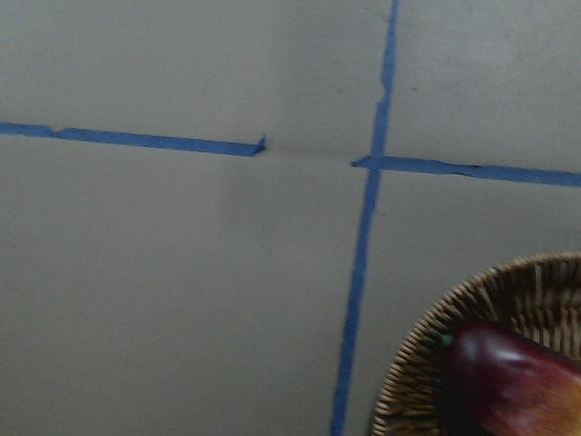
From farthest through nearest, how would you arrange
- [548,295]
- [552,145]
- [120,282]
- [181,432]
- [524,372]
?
[120,282] > [181,432] > [552,145] > [548,295] > [524,372]

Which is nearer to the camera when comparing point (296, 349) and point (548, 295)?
point (548, 295)

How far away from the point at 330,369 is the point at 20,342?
0.25 metres

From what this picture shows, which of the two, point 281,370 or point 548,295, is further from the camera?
point 281,370

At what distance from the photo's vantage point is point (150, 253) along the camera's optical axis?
0.40 m

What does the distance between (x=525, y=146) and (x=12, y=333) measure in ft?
1.36

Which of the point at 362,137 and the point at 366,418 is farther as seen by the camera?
the point at 362,137

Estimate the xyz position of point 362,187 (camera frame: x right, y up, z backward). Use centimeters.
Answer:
(5.3, 2.3, -37.1)

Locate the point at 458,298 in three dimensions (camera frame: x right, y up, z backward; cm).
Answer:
(10.2, -4.9, -30.5)

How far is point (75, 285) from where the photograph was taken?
408 millimetres

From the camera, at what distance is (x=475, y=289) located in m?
0.30

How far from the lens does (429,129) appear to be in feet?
1.20

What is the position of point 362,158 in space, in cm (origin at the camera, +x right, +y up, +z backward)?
(5.3, 4.4, -37.4)

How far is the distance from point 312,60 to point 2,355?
33.6cm

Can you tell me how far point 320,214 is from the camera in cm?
37.5

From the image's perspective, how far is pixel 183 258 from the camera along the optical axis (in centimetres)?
39.2

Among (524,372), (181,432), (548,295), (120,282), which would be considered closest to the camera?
(524,372)

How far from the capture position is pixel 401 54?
0.38m

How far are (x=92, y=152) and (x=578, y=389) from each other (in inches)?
14.95

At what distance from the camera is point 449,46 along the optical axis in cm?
37.2

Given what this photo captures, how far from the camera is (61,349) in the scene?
403 millimetres

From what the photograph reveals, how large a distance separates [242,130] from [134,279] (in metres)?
0.14

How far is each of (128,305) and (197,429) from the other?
0.348 ft
